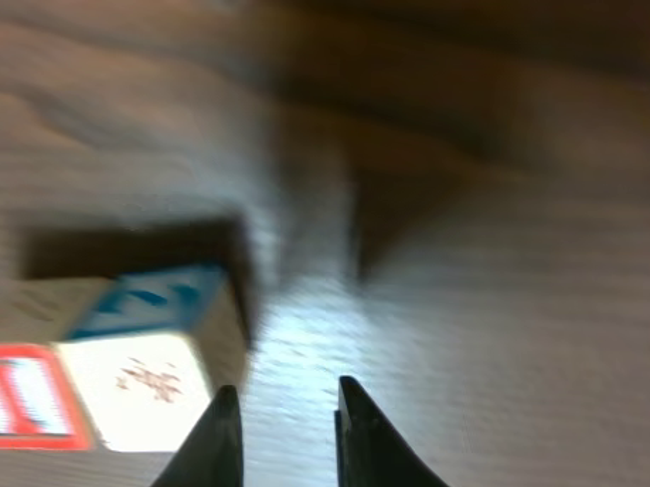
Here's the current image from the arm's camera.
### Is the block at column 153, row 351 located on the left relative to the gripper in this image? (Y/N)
Y.

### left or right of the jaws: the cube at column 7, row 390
left

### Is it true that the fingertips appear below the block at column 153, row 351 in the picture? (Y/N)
Y.

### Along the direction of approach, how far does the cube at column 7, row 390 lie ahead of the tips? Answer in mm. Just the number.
6

